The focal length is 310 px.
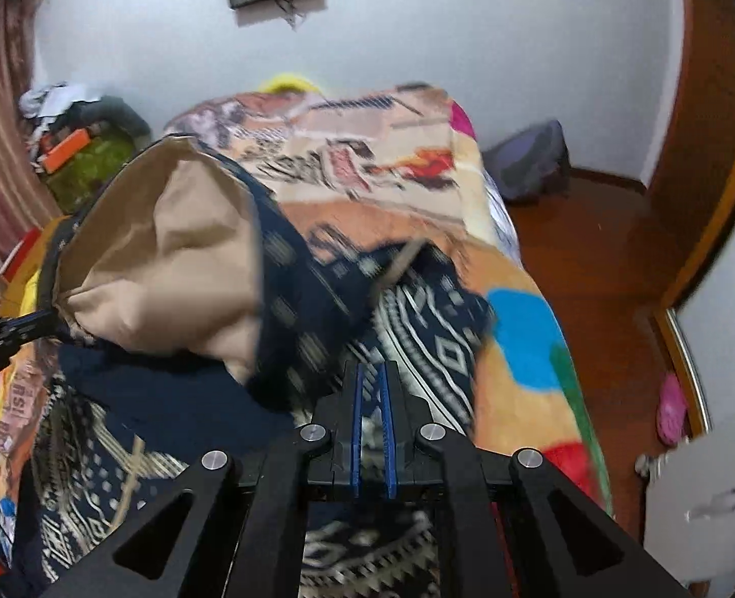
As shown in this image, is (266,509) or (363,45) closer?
(266,509)

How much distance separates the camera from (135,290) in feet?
0.525

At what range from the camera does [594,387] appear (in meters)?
0.714

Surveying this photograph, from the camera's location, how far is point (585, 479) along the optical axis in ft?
0.477

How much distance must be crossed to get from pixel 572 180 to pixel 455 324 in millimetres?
1730

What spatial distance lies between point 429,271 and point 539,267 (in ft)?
3.209

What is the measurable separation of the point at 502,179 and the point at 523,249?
1.102ft

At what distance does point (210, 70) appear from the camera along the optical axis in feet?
3.488

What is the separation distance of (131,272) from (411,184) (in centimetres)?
36.5

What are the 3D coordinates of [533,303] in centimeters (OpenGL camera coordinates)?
(15.7, -0.5, -26.8)

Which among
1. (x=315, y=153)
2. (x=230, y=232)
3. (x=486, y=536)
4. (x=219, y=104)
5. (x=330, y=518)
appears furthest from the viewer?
(x=219, y=104)

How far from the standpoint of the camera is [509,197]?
1189 mm

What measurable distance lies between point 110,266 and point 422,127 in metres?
0.599

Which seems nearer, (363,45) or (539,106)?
(363,45)

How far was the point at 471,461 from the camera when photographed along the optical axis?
66 millimetres

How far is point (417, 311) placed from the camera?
0.683ft

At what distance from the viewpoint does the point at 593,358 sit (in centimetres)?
77.0

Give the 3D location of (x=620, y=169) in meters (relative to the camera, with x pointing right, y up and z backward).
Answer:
(1.539, 0.778, -1.317)

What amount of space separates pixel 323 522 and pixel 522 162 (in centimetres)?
137.5

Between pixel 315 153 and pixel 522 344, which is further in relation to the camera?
pixel 315 153

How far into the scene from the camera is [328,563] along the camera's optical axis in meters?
0.113

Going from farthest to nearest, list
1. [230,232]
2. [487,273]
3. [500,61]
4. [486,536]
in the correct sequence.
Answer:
[500,61], [487,273], [230,232], [486,536]

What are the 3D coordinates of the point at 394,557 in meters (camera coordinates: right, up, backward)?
(0.014, -0.127, -0.116)
